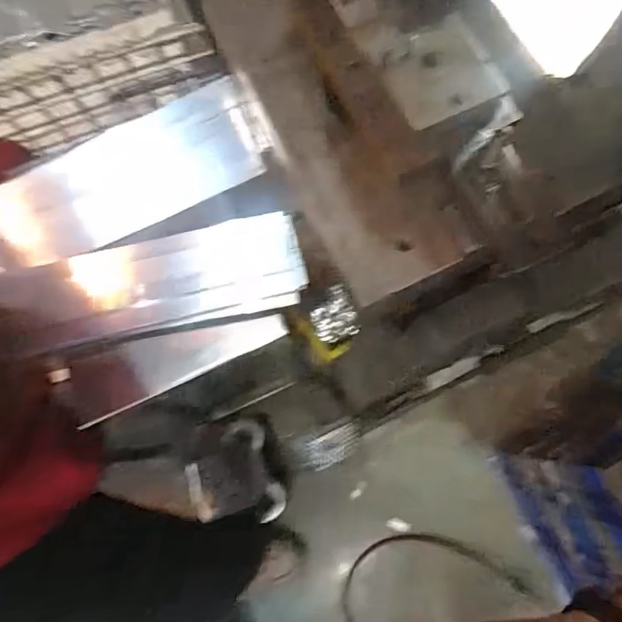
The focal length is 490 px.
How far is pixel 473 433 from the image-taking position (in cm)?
98.5

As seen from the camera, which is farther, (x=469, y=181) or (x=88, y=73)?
(x=88, y=73)

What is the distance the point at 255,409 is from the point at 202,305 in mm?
550

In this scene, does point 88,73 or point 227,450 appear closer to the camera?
point 88,73

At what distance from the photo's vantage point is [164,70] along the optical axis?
76.0cm

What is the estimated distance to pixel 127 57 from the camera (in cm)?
73.2

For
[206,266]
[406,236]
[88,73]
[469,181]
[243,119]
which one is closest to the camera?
[469,181]

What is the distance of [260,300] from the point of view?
1.668 feet

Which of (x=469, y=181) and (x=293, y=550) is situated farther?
(x=293, y=550)

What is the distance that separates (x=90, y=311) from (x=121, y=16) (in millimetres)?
932

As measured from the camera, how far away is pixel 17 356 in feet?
1.67

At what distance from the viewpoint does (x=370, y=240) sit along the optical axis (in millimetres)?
393

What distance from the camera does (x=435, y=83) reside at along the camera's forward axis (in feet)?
1.13

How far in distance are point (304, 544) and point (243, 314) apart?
62.3cm

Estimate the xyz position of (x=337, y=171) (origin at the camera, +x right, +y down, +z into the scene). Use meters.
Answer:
(0.023, -0.118, 0.405)

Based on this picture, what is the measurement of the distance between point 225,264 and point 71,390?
199mm

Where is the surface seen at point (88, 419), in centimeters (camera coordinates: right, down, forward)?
(-22.0, 10.7, 51.2)

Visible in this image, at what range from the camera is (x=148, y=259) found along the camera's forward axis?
0.50m

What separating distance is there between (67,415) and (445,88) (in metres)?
0.46

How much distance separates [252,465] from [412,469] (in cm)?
32.3

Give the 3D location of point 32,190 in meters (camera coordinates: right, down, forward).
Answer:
(-0.315, -0.138, 0.570)

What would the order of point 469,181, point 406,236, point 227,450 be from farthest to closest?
1. point 227,450
2. point 406,236
3. point 469,181

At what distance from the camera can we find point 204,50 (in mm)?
735
